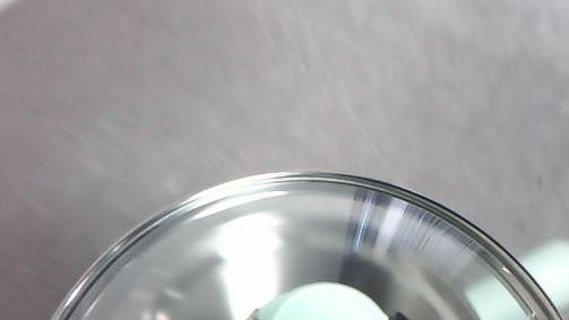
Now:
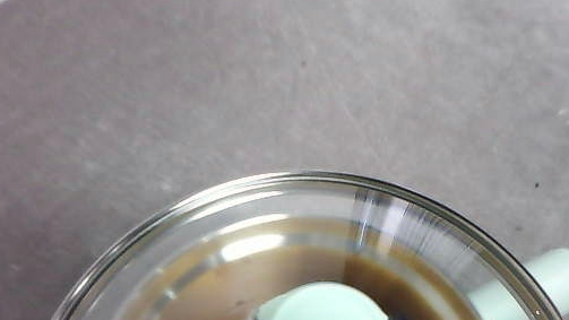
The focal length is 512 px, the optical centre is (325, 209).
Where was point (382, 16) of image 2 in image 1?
[385, 11]
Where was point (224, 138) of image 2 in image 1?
[226, 137]
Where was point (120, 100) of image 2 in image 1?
[122, 99]
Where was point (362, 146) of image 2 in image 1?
[364, 144]
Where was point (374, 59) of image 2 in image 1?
[377, 55]
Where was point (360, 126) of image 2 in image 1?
[362, 123]
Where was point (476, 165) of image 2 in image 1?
[479, 162]
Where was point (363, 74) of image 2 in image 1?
[365, 70]
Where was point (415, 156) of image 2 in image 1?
[418, 154]
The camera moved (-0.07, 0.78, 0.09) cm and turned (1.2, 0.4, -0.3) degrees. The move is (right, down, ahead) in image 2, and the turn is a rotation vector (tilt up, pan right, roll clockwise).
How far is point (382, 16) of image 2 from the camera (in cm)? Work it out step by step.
Same point in image 1: (385, 11)
Lens distortion: small
With the camera's turn undone = (385, 11) rotated by (-1.2, -0.4, 0.3) degrees = (382, 24)
Shift in y = 24 − 16 = 8 px, too small to triangulate
Depth ≈ 55.3 cm
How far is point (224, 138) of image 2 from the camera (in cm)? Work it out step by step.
Same point in image 1: (226, 137)
Lens distortion: small
With the camera's turn undone = (226, 137) rotated by (-1.2, -0.4, 0.3) degrees = (223, 147)
Shift in y = 147 − 138 = 9 px, too small to triangulate
Depth ≈ 43.7 cm
